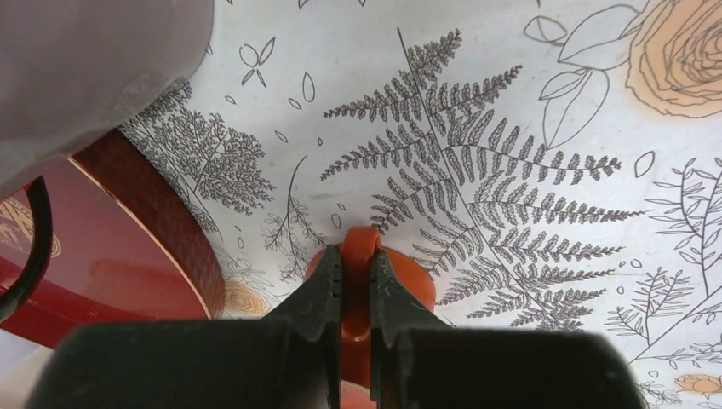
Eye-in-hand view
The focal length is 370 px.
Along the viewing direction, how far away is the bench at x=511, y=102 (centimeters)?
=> 10.6 cm
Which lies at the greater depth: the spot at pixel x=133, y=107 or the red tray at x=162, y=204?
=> The red tray at x=162, y=204
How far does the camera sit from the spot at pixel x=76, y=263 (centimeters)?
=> 24.3 cm
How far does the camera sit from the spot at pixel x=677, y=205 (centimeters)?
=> 11.6 cm
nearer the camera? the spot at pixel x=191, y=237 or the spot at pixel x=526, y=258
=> The spot at pixel x=526, y=258
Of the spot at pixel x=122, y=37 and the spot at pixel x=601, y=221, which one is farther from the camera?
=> The spot at pixel x=601, y=221
